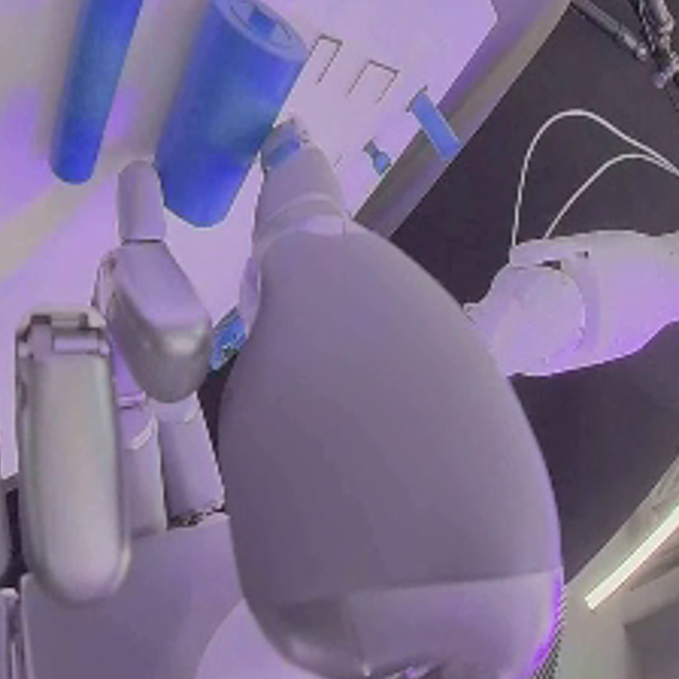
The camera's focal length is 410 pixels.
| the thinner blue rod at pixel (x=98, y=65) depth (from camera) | 7 centimetres |
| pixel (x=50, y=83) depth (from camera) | 8 centimetres |
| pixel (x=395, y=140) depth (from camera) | 33 centimetres |
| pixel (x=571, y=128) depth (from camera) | 65 centimetres |
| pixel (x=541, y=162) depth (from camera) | 68 centimetres |
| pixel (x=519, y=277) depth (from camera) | 42 centimetres |
